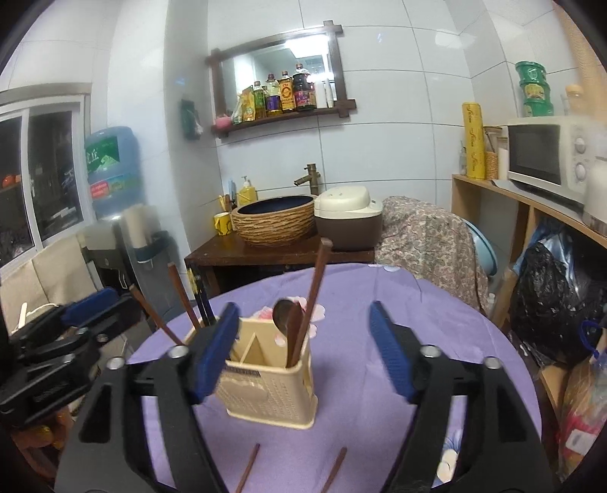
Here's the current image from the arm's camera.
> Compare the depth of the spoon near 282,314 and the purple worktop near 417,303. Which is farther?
The purple worktop
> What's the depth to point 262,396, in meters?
0.217 m
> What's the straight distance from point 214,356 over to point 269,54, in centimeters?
138.2 cm
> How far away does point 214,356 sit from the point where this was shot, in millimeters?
78 mm
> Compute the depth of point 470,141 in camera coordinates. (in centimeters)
77.0 cm
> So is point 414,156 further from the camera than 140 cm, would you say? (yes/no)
No
